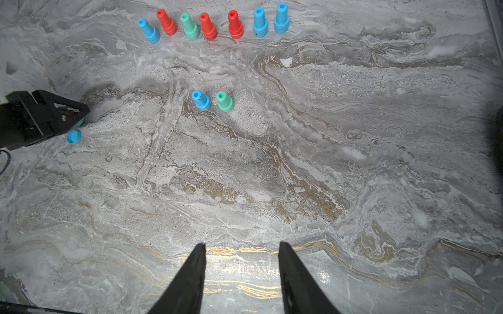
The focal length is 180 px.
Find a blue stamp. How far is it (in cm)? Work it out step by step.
Pixel: (201, 99)
Edges: (192, 93), (208, 107)
Span in pixels = √((208 - 192)² + (107 - 93)²) = 21 px
True span ≈ 3.4 cm
Depth = focal length · true span / span in pixels = 180 · 3.4 / 21 = 29.1 cm
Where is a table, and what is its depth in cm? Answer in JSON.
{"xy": [327, 177], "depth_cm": 26.6}
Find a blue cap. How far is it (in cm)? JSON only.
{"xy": [74, 136], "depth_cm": 35.6}
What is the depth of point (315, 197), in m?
0.264
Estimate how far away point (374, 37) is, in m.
0.288
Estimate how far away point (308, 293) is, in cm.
6.2
